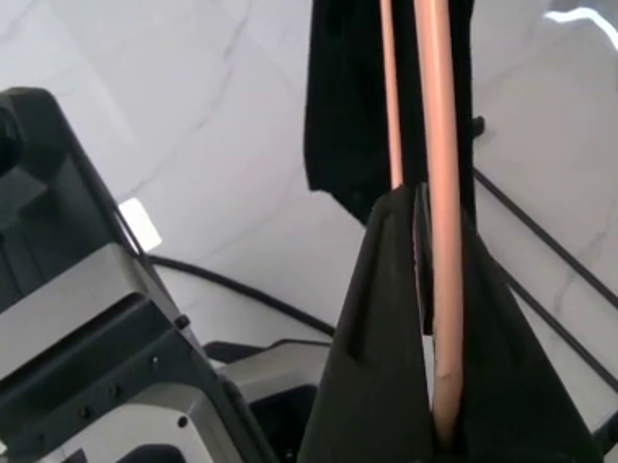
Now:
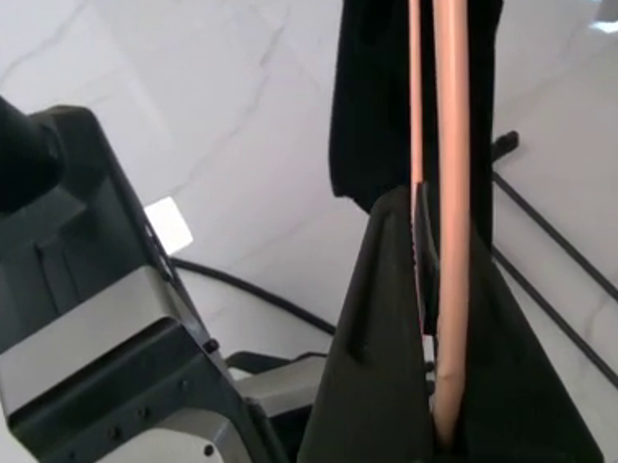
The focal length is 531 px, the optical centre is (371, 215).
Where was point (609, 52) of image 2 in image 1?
[566, 40]
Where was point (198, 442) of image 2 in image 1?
[171, 414]
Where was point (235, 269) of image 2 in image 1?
[207, 263]
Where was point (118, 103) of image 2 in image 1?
[76, 98]
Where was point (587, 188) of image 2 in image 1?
[552, 170]
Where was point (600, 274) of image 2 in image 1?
[568, 253]
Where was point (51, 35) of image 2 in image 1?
[4, 30]
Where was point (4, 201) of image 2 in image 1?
out of view
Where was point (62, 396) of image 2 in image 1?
[29, 378]
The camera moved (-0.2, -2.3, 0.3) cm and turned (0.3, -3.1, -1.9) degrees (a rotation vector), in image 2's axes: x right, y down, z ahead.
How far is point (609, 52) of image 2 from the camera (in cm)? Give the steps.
Same point in image 1: (566, 40)
Lens distortion: small
Without the rotation = (566, 40) rotated by (-0.3, 3.1, 1.9) degrees = (605, 46)
Shift in y = 46 - 52 = -6 px, too small to triangulate
Depth ~ 151.2 cm
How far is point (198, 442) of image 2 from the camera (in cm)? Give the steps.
Same point in image 1: (171, 414)
Lens distortion: small
Without the rotation = (171, 414) rotated by (-0.3, 3.1, 1.9) degrees = (196, 407)
Shift in y = 407 - 442 = -35 px
Pixels from centre = 407 - 215 = 192 px
Depth = (focal length * move down - pixels from centre * move ahead) / shift = (531 * (-2.3) - 192 * 0.3) / (-35) = (-1221.3 - 57.6) / (-35) = -1278.9 / (-35) = 36.5 cm
